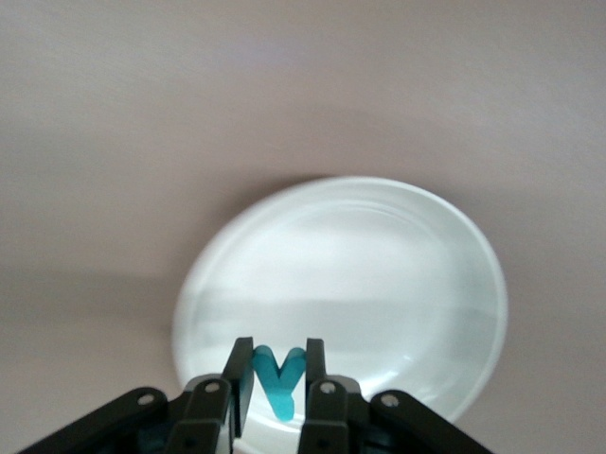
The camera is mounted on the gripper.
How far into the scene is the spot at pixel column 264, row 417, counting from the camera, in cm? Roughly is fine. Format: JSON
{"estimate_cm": 25}
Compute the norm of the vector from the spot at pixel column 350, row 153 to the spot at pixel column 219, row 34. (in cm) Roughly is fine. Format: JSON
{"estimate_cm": 10}
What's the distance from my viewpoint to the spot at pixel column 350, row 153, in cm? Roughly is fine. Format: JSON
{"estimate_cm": 22}
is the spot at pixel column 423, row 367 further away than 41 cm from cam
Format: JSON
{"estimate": false}
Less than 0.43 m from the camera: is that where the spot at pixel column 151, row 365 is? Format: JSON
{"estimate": true}
